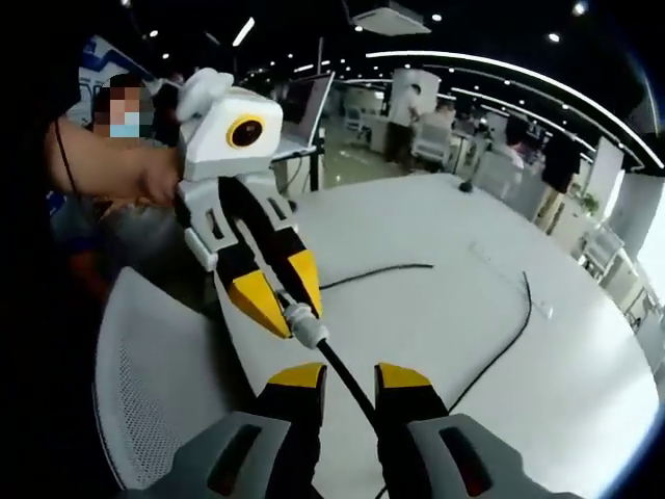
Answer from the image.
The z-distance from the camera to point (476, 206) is 76.6 cm.
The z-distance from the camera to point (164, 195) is 14.1 cm.
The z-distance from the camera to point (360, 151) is 396.8 cm.
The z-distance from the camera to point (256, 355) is 28.1 cm.
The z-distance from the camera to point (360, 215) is 59.5 cm.
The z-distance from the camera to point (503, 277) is 45.2 cm.
